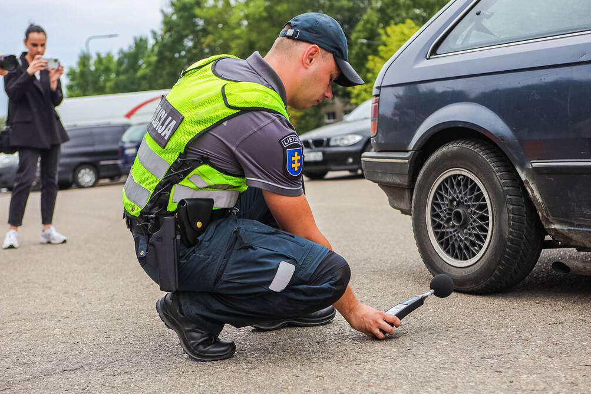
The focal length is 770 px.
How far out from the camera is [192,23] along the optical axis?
2151 inches

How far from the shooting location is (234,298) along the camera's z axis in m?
2.98

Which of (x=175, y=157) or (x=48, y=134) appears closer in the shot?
(x=175, y=157)

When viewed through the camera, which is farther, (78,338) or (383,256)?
(383,256)

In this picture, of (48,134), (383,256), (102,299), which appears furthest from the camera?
(48,134)

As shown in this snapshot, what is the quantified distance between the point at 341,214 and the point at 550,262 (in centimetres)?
389

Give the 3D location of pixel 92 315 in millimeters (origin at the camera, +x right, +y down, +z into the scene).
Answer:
(-1074, 626, 4054)

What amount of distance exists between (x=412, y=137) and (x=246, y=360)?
1.67 meters

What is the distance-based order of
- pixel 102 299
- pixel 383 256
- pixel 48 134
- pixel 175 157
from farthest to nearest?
1. pixel 48 134
2. pixel 383 256
3. pixel 102 299
4. pixel 175 157

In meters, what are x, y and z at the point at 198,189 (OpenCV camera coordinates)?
(-0.37, -0.03, 2.94)

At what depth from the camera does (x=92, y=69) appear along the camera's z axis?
70.6m

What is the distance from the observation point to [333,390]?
255 cm

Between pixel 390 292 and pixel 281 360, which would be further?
pixel 390 292

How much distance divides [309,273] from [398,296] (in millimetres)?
1170

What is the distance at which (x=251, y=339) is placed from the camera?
11.0 feet

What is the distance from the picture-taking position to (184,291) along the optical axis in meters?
3.06

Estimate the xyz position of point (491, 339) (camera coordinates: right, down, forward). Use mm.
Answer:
(778, 566, 3046)

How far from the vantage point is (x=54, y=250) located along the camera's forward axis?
6.74 meters

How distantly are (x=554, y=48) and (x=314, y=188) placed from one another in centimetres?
931

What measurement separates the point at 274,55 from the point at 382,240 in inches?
127

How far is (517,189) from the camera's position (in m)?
3.61

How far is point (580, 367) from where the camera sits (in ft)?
8.60

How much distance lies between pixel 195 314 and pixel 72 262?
10.8 feet
